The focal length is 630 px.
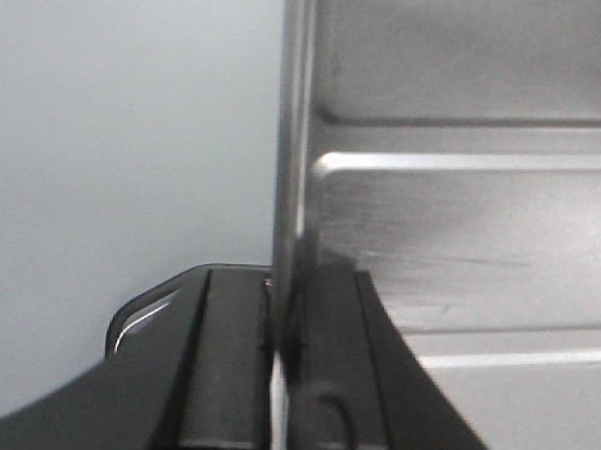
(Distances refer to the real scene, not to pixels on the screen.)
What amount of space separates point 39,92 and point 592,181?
0.926 meters

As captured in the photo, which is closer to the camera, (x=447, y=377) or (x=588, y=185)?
(x=588, y=185)

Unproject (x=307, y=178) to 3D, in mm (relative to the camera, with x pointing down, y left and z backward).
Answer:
(-10, -2, -137)

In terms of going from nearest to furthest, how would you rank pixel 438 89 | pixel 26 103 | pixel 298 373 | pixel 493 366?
pixel 298 373
pixel 438 89
pixel 493 366
pixel 26 103

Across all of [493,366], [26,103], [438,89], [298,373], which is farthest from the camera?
[26,103]

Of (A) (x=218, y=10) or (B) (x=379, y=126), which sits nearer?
(B) (x=379, y=126)

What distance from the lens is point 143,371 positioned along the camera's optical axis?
0.273 ft

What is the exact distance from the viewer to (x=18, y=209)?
0.930 meters

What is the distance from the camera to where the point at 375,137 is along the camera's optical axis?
13.4 cm

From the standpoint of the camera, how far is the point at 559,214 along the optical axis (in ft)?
0.479

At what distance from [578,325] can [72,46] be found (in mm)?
915

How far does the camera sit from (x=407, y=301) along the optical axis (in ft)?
0.498

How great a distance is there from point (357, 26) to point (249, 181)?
2.874 feet

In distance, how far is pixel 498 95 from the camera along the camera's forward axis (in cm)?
13.4

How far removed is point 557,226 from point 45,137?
0.910 meters

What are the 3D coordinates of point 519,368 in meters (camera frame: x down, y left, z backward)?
(0.035, -0.054, -0.163)

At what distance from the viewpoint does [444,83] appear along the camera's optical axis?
0.433 ft

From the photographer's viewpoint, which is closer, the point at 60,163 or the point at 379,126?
the point at 379,126

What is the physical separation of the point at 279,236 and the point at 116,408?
0.058 metres

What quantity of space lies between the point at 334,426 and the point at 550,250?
0.301ft

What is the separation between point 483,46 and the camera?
0.130 m

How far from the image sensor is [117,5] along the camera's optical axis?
3.019 ft

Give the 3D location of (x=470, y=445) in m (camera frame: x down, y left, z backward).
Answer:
(0.025, -0.019, -0.075)
